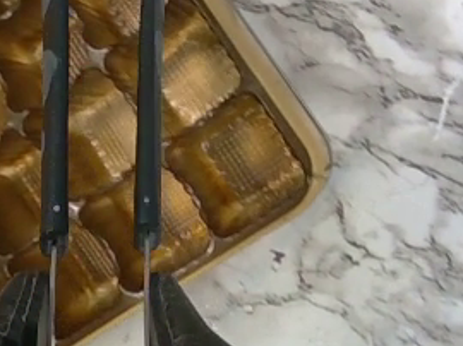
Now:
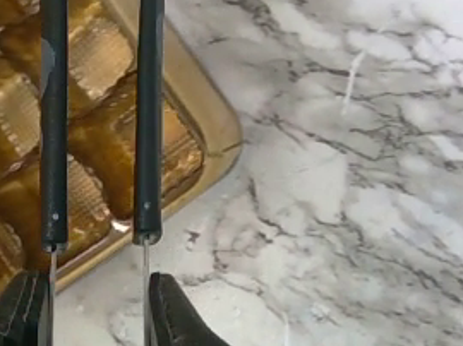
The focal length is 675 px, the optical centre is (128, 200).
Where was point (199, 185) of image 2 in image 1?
[300, 207]
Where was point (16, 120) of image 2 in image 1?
[105, 137]
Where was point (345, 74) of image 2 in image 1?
[438, 101]
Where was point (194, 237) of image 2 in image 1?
[279, 257]
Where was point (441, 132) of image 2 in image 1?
out of view
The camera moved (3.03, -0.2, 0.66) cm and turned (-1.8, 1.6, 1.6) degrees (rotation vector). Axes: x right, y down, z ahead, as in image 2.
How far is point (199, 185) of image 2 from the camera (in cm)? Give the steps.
Same point in image 1: (300, 207)
Lens distortion: small
With the camera's turn undone = (300, 207) rotated by (1.8, -1.6, -1.6) degrees = (280, 181)
Shift in x = 280 − 199 = 81 px
Pixels from centre = 280 − 128 = 152 px
Depth = (focal length × move right − pixels from centre × move ahead) ÷ shift = (675 × 3.03 − 152 × 0.66) ÷ 81 = (2045.25 − 100.32) ÷ 81 = 1944.93 ÷ 81 = 24.0 cm
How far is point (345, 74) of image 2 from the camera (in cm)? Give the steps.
Same point in image 1: (438, 101)
Lens distortion: small
With the camera's turn undone = (438, 101) rotated by (1.8, -1.6, -1.6) degrees = (414, 72)
Shift in x = 414 − 345 = 69 px
Pixels from centre = 414 − 128 = 286 px
Depth = (focal length × move right − pixels from centre × move ahead) ÷ shift = (675 × 3.03 − 286 × 0.66) ÷ 69 = (2045.25 − 188.76) ÷ 69 = 1856.49 ÷ 69 = 26.9 cm
